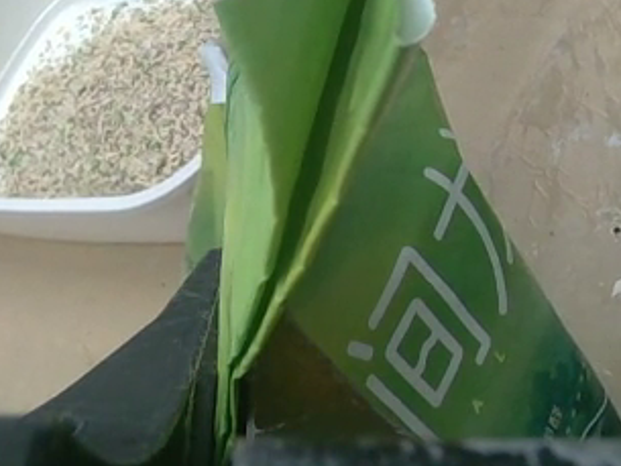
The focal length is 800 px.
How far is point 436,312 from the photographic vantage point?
18.0 centimetres

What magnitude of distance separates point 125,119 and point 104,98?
0.031 meters

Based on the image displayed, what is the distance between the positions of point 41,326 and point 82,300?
0.107ft

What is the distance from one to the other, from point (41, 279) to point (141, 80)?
6.17 inches

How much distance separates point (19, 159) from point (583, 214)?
16.50 inches

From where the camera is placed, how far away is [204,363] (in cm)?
9.6

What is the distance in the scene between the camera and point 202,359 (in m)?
0.097

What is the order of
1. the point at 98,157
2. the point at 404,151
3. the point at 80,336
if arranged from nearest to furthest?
the point at 404,151 → the point at 80,336 → the point at 98,157

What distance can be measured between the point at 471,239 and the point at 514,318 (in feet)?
0.086

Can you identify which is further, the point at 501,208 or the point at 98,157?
the point at 98,157

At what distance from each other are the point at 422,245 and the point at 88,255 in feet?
1.239

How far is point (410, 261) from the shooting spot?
6.87 inches

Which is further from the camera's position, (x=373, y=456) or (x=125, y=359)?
(x=125, y=359)

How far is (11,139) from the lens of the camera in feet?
2.029

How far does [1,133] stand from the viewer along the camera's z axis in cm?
63.3

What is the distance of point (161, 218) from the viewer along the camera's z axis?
1.381 ft

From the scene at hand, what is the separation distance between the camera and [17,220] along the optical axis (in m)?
0.472

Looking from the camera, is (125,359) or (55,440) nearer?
(55,440)

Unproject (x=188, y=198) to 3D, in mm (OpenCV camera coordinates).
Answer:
(-63, -18, 407)

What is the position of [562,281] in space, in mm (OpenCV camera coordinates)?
(112, 21, 361)

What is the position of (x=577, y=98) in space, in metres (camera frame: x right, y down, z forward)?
(0.136, -0.069, 0.403)

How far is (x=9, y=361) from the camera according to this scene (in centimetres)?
49.9

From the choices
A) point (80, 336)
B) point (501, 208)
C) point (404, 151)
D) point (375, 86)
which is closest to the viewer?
point (375, 86)
